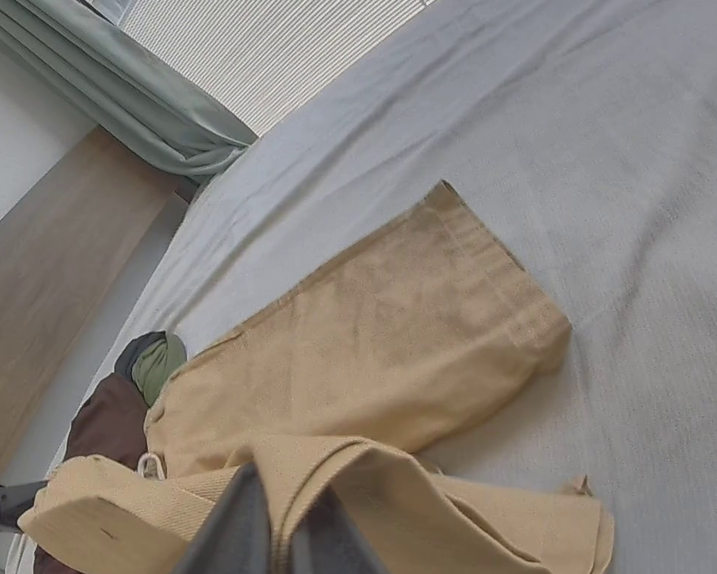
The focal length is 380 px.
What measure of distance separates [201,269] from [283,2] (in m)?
0.878

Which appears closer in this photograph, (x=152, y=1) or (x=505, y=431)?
(x=505, y=431)

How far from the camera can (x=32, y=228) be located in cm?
85.5

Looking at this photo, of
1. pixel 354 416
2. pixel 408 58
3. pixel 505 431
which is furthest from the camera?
pixel 408 58

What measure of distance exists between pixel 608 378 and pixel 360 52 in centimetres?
121.7

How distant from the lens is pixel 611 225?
0.235m

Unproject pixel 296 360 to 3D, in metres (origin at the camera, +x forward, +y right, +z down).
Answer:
(0.352, -0.056, 0.069)

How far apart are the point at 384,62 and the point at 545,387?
0.816 m

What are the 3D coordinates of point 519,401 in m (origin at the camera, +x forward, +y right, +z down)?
(0.216, 0.094, 0.065)

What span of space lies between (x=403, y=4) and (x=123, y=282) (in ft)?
4.020

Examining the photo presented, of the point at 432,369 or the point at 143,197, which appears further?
the point at 143,197

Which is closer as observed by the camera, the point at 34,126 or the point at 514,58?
the point at 514,58

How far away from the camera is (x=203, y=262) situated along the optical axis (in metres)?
0.774

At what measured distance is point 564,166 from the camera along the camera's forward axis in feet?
0.960

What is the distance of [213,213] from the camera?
1.000 meters

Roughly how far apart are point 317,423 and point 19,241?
43.58 inches

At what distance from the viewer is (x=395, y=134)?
52.8cm

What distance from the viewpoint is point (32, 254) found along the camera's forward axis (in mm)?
838

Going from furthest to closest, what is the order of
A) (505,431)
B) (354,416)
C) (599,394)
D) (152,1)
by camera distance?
(152,1), (354,416), (505,431), (599,394)

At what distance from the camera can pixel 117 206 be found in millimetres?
1104

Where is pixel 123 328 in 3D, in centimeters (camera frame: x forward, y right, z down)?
(91.4, -63.4, 12.3)

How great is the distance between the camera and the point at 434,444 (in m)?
0.233

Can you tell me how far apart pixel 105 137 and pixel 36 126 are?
260mm
